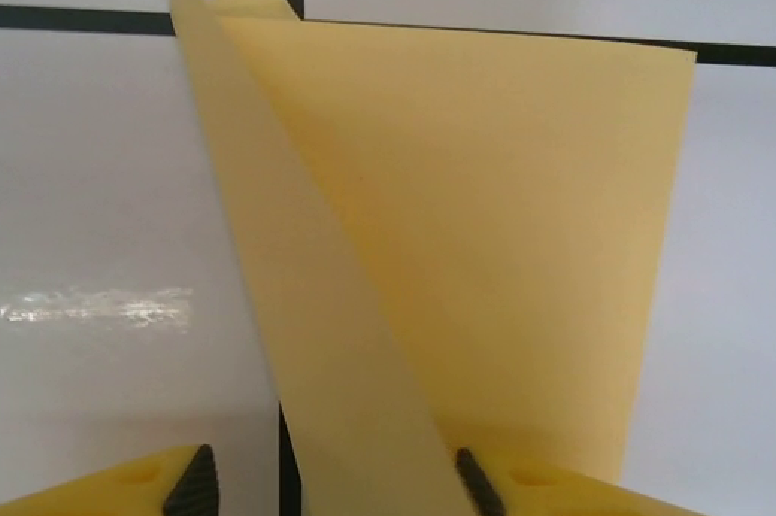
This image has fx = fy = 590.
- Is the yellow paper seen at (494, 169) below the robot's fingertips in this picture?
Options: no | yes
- no
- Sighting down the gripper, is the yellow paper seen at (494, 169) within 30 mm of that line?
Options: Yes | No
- No
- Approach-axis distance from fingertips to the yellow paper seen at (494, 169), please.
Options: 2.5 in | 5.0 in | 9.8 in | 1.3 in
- 1.3 in
